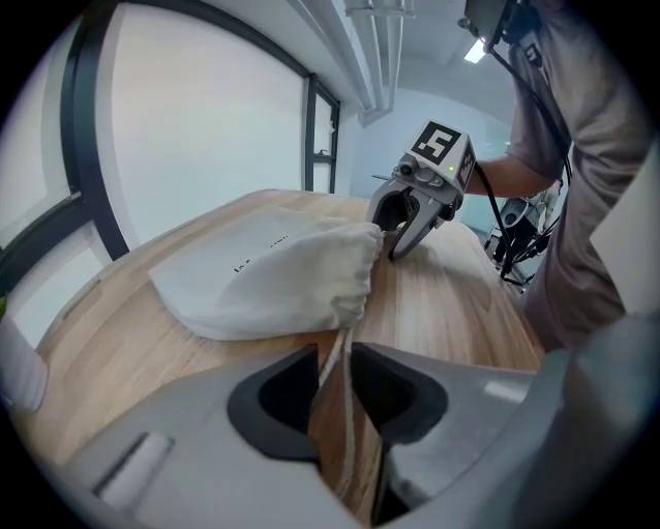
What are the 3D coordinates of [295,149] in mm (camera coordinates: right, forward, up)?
(-326, 1260, 1079)

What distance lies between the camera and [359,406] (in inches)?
3.03

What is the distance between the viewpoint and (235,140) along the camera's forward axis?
0.687 metres

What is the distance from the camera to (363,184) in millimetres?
2378

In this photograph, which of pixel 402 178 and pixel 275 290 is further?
pixel 402 178

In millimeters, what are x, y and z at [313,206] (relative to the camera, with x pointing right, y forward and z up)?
(-44, 408, 157)

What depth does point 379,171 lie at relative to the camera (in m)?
2.377

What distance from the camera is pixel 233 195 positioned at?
82.8 cm

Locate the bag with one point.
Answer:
(269, 278)

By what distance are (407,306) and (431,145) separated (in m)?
0.204

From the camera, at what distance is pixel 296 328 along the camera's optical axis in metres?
0.122

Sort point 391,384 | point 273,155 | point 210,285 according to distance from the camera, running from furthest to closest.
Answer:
point 273,155 > point 210,285 > point 391,384

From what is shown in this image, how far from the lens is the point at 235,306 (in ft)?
0.415

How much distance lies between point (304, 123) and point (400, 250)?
171.3 cm

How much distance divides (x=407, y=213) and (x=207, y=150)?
3.115 feet

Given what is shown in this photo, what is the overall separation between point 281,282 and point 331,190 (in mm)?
2546

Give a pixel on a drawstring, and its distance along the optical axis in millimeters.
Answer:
[343, 334], 128 millimeters

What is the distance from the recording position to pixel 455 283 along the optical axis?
0.586ft

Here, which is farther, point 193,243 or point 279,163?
point 279,163
